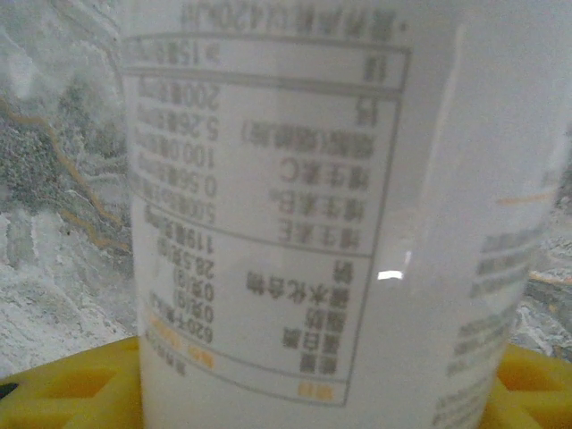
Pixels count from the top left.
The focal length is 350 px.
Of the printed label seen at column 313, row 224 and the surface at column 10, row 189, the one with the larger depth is the surface at column 10, row 189.
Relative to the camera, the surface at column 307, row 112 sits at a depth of 4.2 cm.
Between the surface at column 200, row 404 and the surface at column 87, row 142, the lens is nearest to the surface at column 200, row 404.
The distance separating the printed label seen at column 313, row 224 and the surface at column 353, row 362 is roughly 1.9 cm.
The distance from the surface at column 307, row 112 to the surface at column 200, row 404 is 4.5 cm.
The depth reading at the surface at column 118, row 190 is 12.5 cm.
